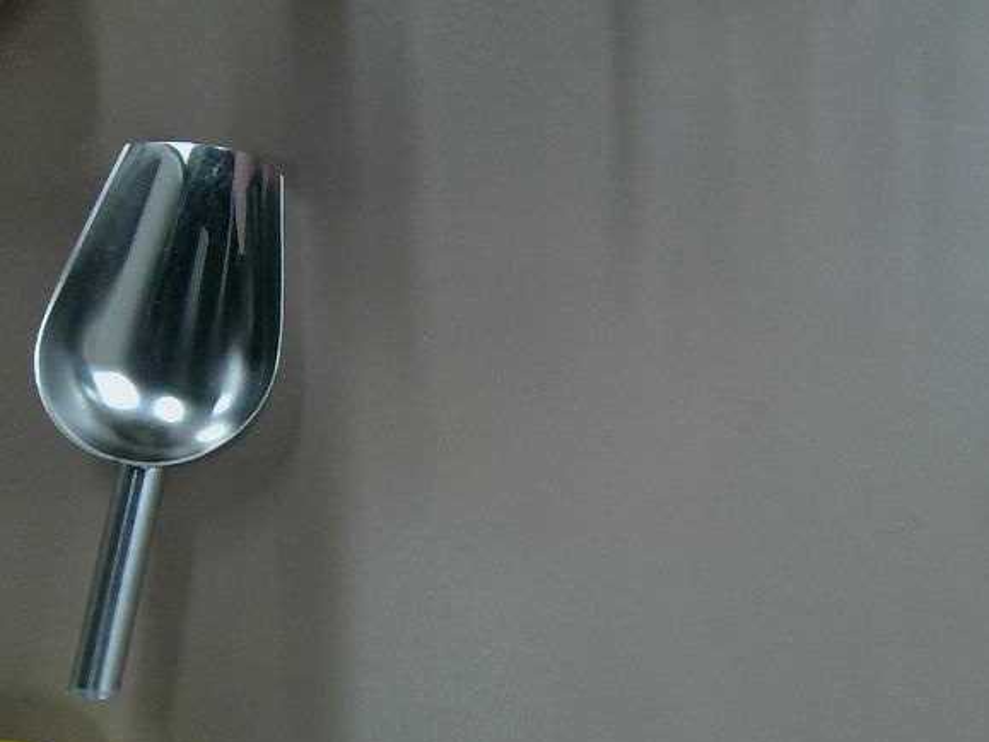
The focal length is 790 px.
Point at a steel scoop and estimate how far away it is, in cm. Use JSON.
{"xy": [163, 308], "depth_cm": 33.8}
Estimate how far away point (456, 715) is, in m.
0.383
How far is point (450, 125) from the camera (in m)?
0.370
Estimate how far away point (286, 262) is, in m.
0.369
